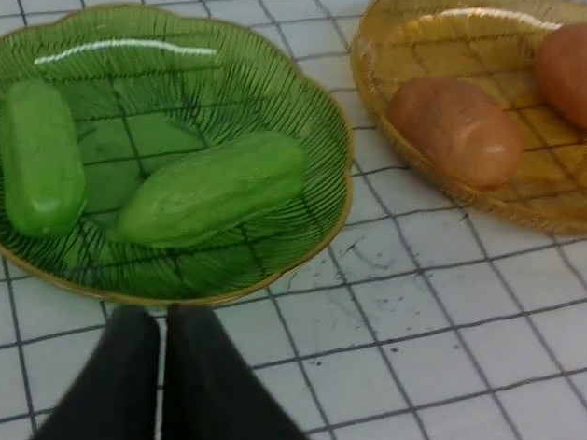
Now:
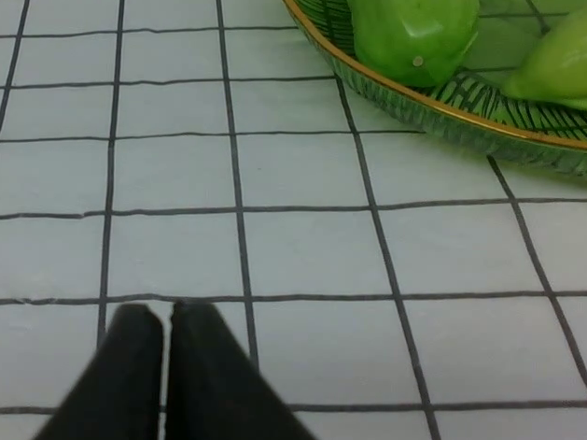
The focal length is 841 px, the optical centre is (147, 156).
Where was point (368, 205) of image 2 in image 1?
[15, 342]
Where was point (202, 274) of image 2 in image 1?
out of view
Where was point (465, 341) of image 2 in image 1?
out of view
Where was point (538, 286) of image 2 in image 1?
hidden
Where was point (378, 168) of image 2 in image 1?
[24, 310]
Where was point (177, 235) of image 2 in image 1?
out of view
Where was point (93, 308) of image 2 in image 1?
out of view
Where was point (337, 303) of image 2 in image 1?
out of view
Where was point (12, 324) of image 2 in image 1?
out of view
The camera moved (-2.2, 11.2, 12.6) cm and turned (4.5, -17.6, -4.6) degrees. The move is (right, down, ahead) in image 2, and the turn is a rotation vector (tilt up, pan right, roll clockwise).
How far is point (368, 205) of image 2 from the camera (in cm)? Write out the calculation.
In image 1: (15, 342)
Lens distortion: small
With the camera's turn undone = (15, 342) rotated by (-4.5, 17.6, 4.6) degrees = (258, 411)
Shift in y = 411 - 205 = 206 px
Pixels from centre = 411 - 156 = 255 px
Depth = (focal length × move down - pixels from centre × move ahead) / shift = (841 × 11.2 - 255 × 12.6) / 206 = (9419.2 - 3213) / 206 = 6206.2 / 206 = 30.1 cm
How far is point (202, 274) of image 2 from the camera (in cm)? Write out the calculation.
In image 1: out of view, so can't triangulate
Depth by eye ≈ 27.6 cm
